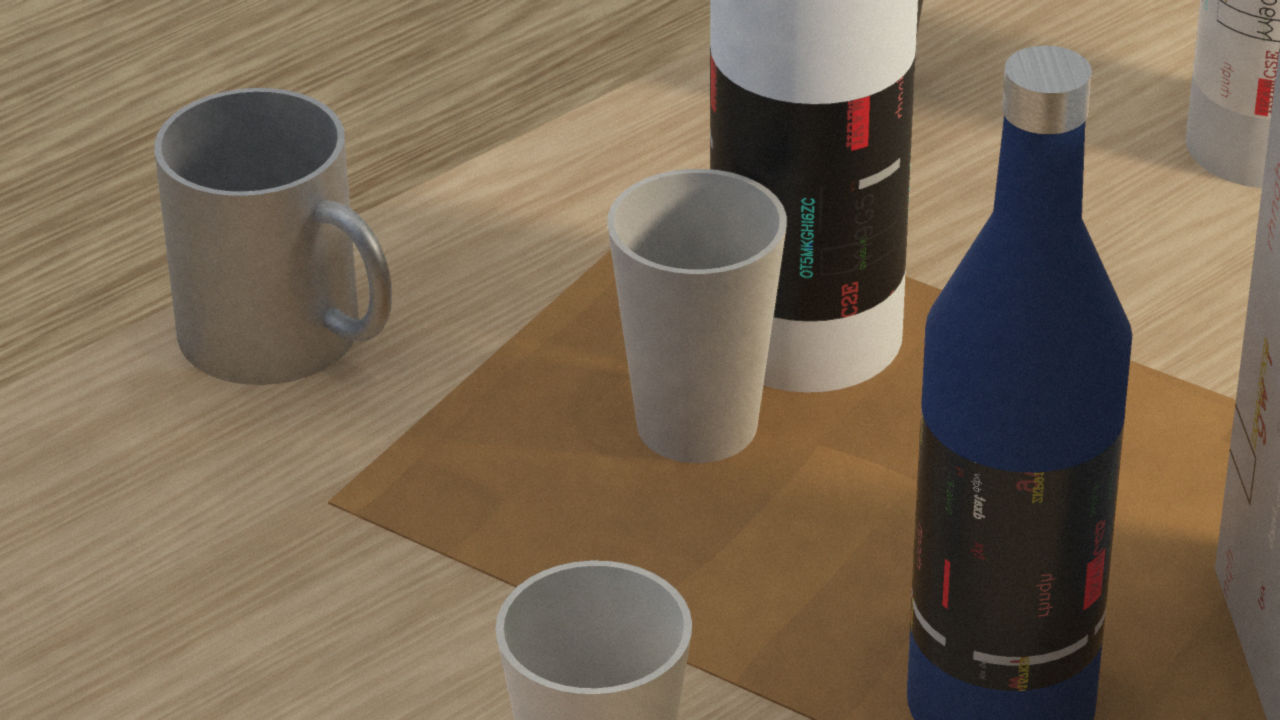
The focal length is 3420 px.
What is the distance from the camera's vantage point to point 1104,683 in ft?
4.524

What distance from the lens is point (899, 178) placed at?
58.35 inches

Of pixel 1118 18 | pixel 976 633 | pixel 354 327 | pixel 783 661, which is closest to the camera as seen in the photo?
pixel 976 633

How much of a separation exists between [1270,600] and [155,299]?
1.439 metres

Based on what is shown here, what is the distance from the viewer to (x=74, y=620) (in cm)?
141.7

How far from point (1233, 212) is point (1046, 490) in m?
0.419

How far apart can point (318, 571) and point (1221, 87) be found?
504 millimetres

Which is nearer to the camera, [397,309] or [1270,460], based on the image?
[1270,460]

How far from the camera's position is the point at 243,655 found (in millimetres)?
1400

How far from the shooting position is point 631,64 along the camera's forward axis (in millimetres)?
2884

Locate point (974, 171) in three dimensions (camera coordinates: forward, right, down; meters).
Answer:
(1.664, 0.163, -0.092)

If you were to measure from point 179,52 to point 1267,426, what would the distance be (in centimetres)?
172.6

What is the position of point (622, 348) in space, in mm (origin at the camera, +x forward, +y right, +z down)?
(1555, -8, -5)

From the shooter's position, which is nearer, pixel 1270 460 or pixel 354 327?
pixel 1270 460

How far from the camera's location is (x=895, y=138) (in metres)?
1.464

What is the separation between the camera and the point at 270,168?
1564 millimetres

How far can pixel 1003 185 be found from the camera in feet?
3.968

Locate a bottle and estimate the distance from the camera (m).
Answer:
(1021, 432), 1.239 m
